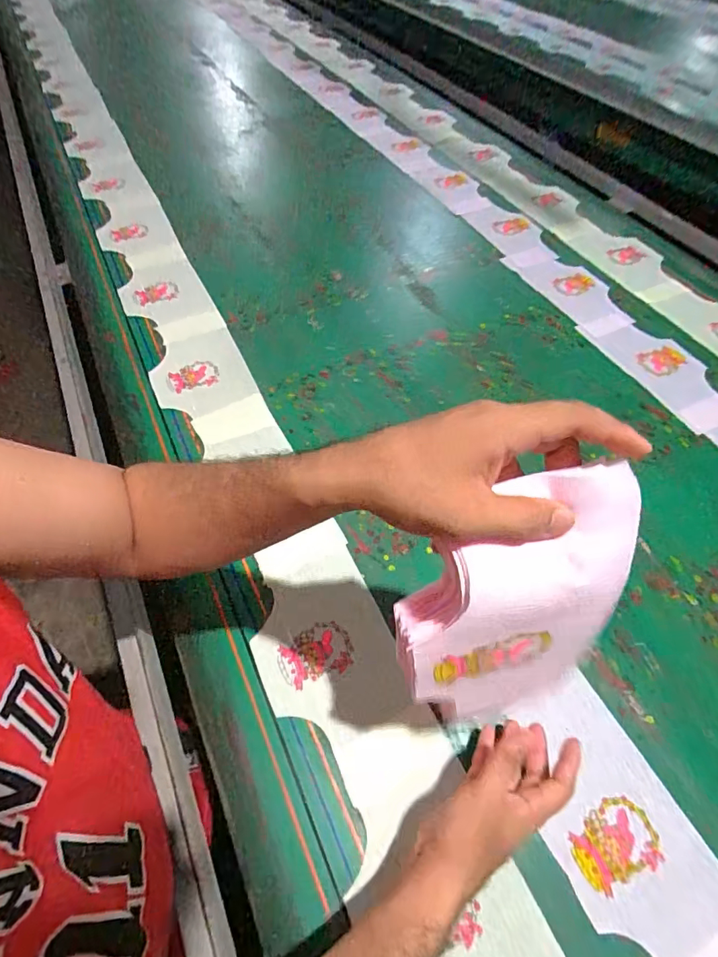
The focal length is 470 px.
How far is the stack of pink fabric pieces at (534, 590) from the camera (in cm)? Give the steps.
Edge pixels: (627, 462), (426, 703)
Real size ≈ 20.3 cm
Size in pixels = sqrt((627 - 426)^2 + (703 - 462)^2) = 314 px
Depth = focal length * real size / size in pixels = 470 * 20.3 / 314 = 30.4 cm
